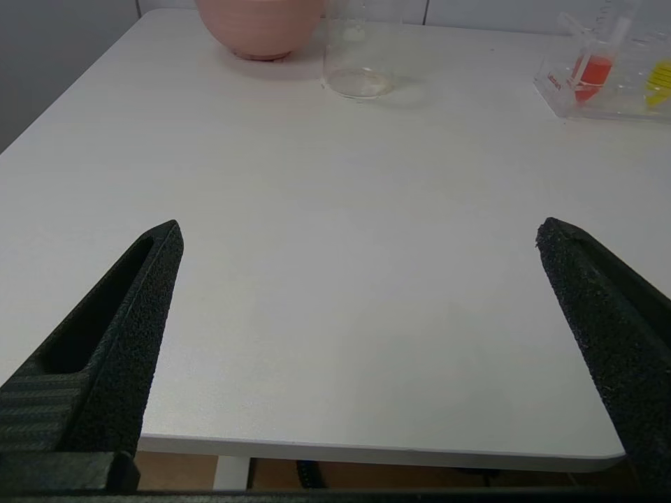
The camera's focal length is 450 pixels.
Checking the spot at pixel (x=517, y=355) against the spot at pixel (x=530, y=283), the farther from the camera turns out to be the spot at pixel (x=530, y=283).
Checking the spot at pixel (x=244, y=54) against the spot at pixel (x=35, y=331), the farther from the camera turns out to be the spot at pixel (x=244, y=54).
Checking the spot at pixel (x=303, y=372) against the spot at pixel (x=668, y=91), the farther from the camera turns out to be the spot at pixel (x=668, y=91).
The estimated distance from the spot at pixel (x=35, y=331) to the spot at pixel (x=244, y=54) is 37.1 cm.
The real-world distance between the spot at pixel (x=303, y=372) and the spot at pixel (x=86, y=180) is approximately 23.2 cm.
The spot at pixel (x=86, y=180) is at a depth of 33.6 cm.
